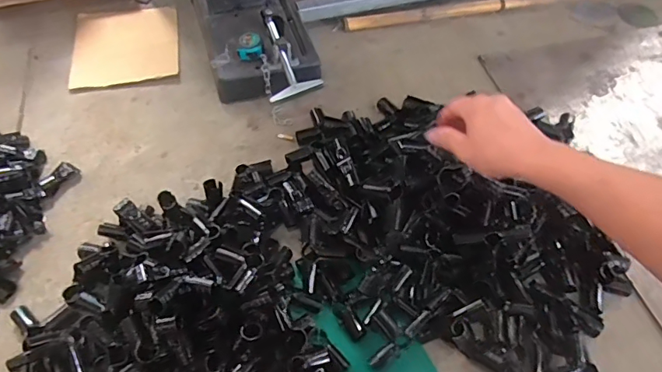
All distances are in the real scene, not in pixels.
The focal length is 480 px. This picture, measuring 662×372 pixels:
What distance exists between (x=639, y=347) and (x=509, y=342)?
0.759 ft

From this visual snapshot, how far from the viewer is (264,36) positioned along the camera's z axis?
118.2cm

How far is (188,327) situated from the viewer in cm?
72.5

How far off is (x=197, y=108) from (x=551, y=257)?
823 mm

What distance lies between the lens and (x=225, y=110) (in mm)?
1142

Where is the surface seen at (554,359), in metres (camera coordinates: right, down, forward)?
(0.367, 0.285, 0.805)

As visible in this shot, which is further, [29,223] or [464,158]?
[29,223]

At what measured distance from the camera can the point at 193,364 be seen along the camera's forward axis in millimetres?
727

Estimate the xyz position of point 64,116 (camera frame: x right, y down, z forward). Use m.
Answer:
(-0.618, -0.162, 1.106)

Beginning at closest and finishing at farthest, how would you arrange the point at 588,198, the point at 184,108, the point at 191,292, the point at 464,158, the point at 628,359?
the point at 588,198 → the point at 464,158 → the point at 191,292 → the point at 628,359 → the point at 184,108

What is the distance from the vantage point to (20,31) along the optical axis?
1292 mm

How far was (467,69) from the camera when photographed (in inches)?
48.17

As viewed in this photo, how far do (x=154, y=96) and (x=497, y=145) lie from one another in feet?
2.979

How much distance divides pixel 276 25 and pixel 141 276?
70.7 centimetres

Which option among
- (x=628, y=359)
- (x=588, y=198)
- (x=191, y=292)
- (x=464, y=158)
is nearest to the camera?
(x=588, y=198)

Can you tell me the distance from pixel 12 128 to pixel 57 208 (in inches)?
10.87

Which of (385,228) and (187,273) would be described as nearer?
(187,273)

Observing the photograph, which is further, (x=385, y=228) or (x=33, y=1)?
(x=33, y=1)

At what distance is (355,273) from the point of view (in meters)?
0.889

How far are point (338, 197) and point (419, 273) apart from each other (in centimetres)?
20.4

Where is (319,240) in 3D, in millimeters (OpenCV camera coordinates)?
(-22, 100, 879)

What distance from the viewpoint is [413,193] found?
839mm

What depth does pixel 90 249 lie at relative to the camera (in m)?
0.857
